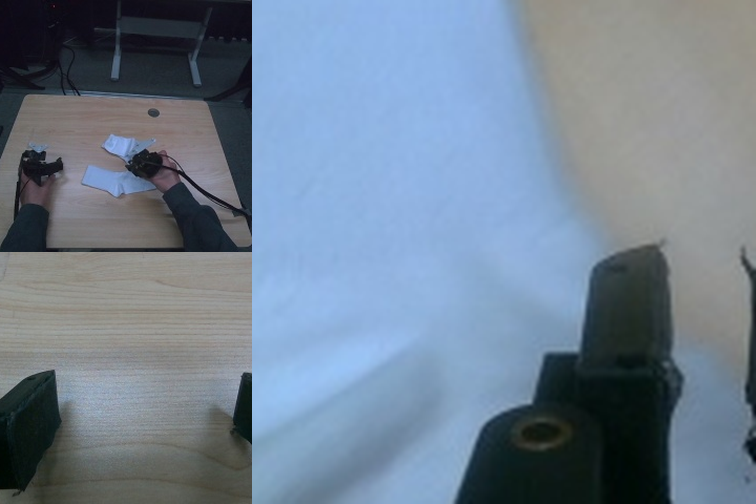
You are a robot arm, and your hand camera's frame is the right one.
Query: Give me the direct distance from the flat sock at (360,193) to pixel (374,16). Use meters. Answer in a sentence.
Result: From the flat sock at (360,193) to pixel (374,16) it is 0.046 meters.
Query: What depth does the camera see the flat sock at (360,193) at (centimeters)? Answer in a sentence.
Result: From where the picture was taken, the flat sock at (360,193) is about 17.4 centimeters away.
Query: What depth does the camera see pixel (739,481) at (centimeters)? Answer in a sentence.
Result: The camera sees pixel (739,481) at a depth of 14.6 centimeters.
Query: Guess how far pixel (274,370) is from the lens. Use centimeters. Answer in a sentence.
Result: From where the picture was taken, pixel (274,370) is about 16.2 centimeters away.
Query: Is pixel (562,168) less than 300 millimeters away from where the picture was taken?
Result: Yes
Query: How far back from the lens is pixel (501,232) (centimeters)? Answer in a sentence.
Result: Pixel (501,232) lies at roughly 16.7 centimeters from the camera.
